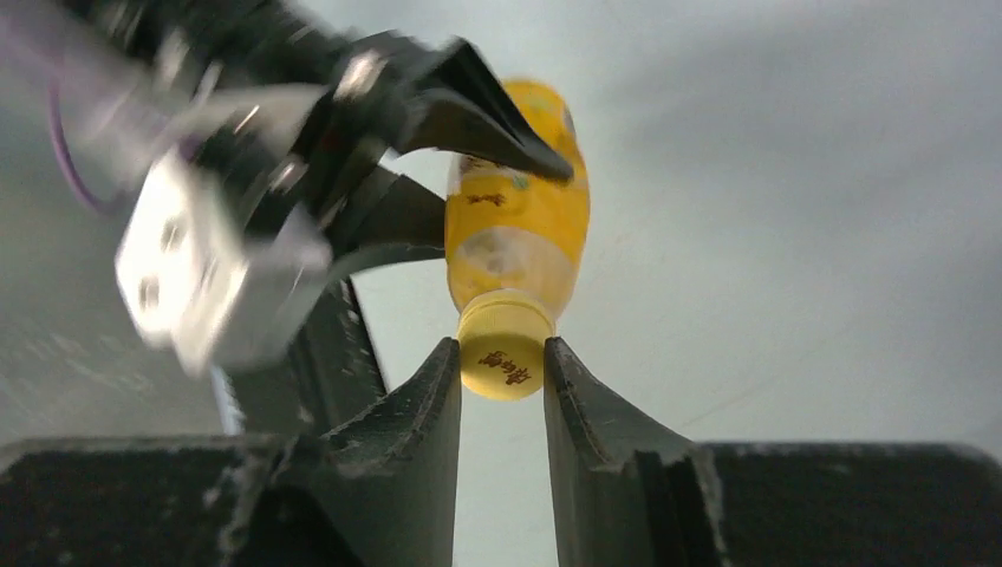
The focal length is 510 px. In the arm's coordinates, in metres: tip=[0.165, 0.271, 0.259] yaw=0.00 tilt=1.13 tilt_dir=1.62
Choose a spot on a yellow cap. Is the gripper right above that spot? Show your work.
Yellow cap: at (506, 330)
Spot straight below the gripper: (502, 345)
Error right in the picture ≈ 0.002 m
Error up in the picture ≈ 0.003 m
Picture right, in the arm's axes = (cos(yaw), sin(yaw)) = (cos(0.00), sin(0.00)) = (1.000, 0.000)
Picture up, in the arm's axes = (-sin(yaw), cos(yaw)) = (0.000, 1.000)
Move = error right * picture right + error up * picture up = 0.002 * (1.000, 0.000) + 0.003 * (0.000, 1.000) = (0.002, 0.003) m
Target = tip + move = (0.165, 0.271) + (0.002, 0.003) = (0.167, 0.274) m
Distance to move = sqrt(0.002^2 + 0.003^2) = 0.004 m
Lined up (within 0.02 m)? 0.004 < 0.02, so yes
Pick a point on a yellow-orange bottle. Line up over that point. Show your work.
Yellow-orange bottle: at (516, 215)
Spot straight below the gripper: (502, 345)
Error right in the picture ≈ 0.002 m
Error up in the picture ≈ 0.052 m
Picture right, in the arm's axes = (cos(yaw), sin(yaw)) = (cos(0.00), sin(0.00)) = (1.000, 0.000)
Picture up, in the arm's axes = (-sin(yaw), cos(yaw)) = (0.000, 1.000)
Move = error right * picture right + error up * picture up = 0.002 * (1.000, 0.000) + 0.052 * (0.000, 1.000) = (0.002, 0.052) m
Target = tip + move = (0.165, 0.271) + (0.002, 0.052) = (0.167, 0.323) m
Distance to move = sqrt(0.002^2 + 0.052^2) = 0.052 m
Lined up to begin with (within 0.02 m)? 0.052 >= 0.02, so no
